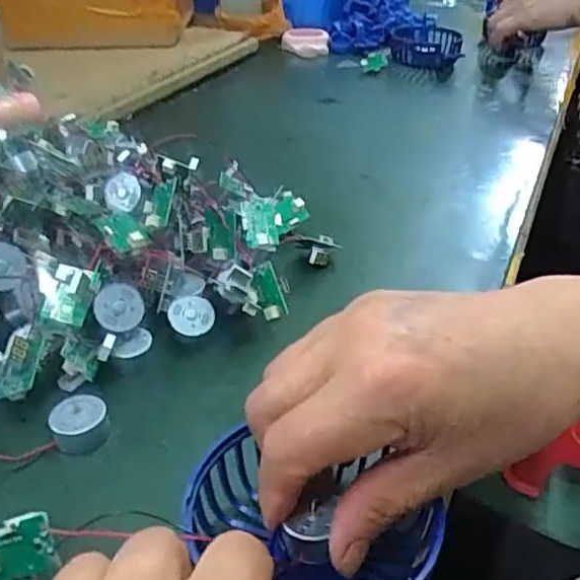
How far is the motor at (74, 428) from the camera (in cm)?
28.1
